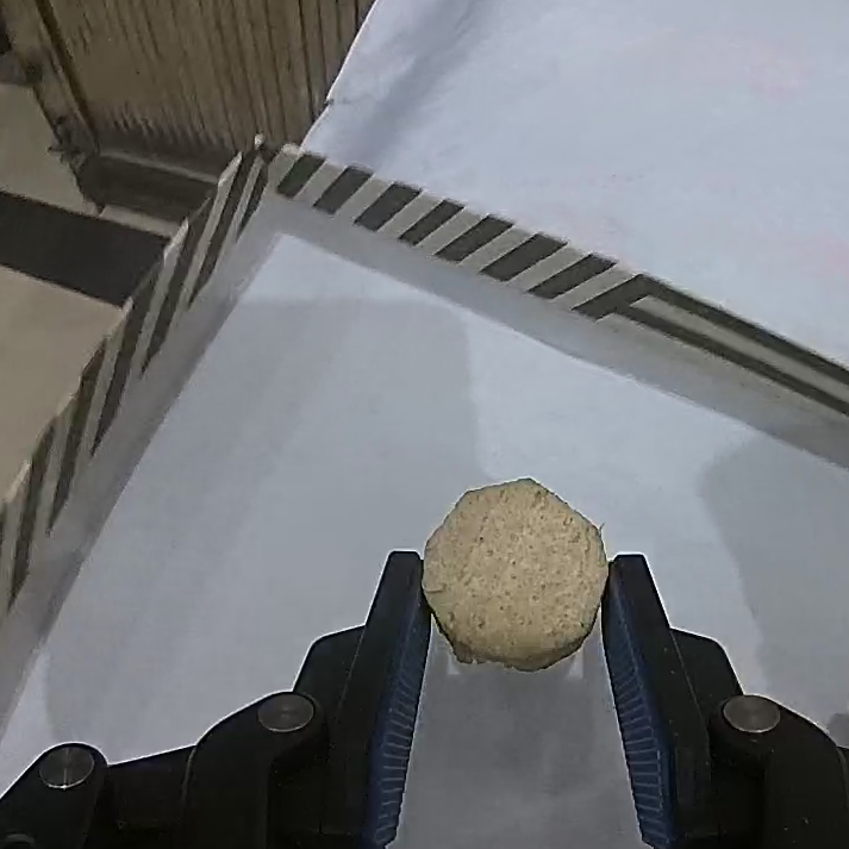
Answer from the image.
Can you estimate how wide the pale round chunk at 511,569 actually is?
0.028 metres
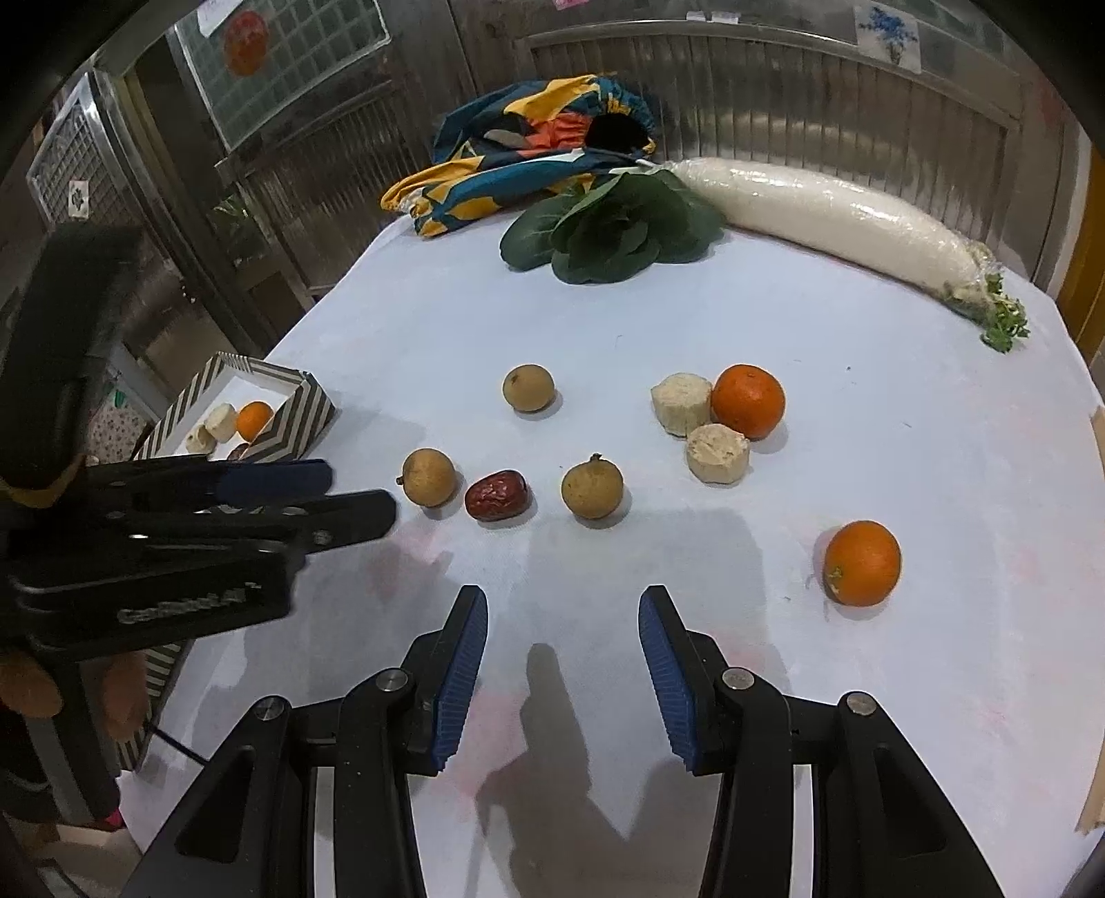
Can you estimate how wide the dark red wrinkled date at 496,497 actually is?
0.019 metres
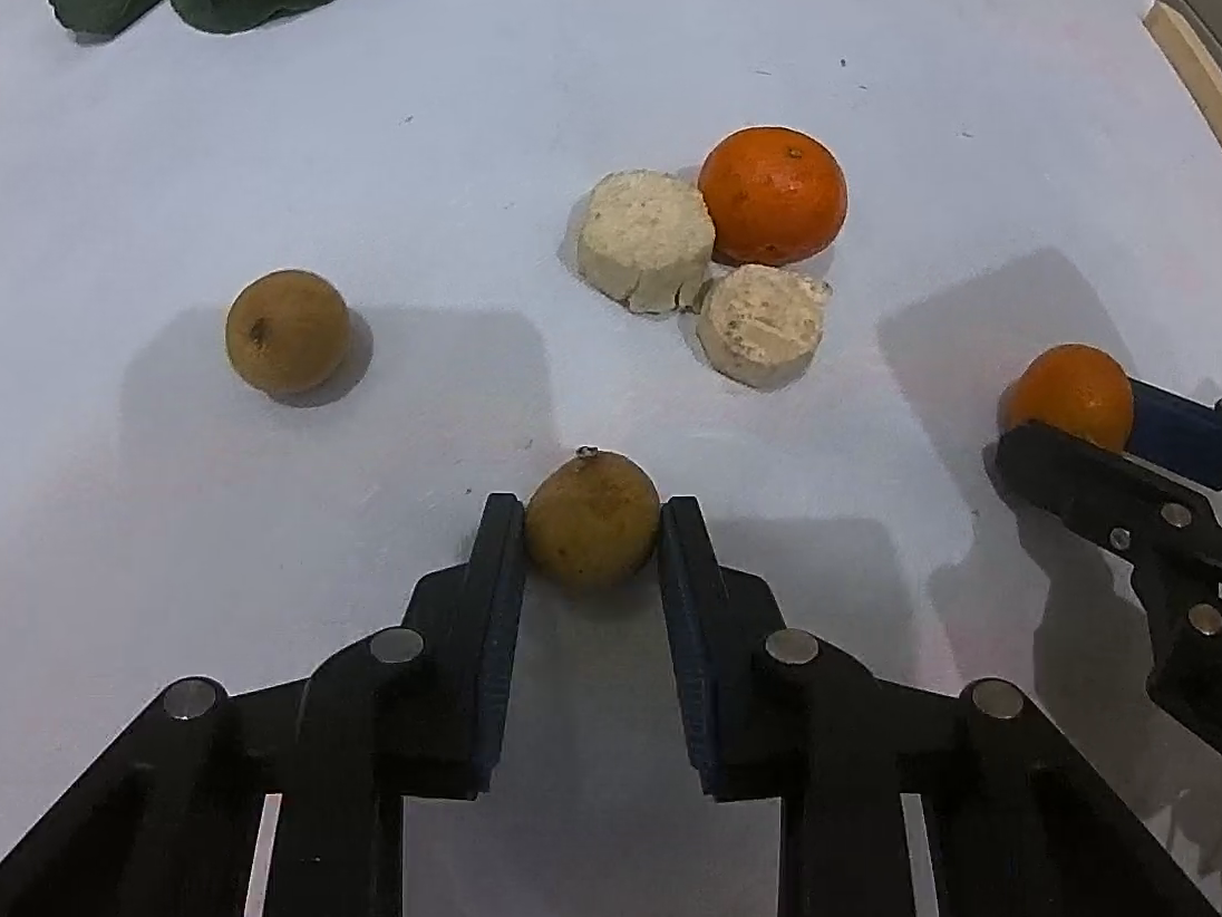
Can you estimate how wide the brown fruit at 593,515 actually is?
0.024 metres
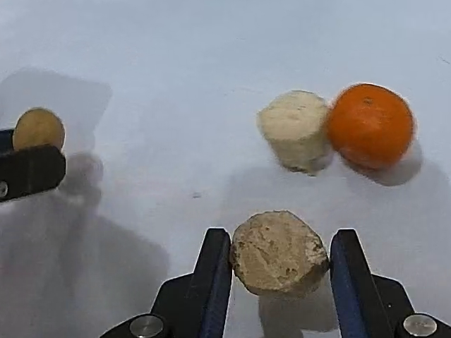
Can you estimate how wide the small orange at 368,127 actually is?
0.032 metres
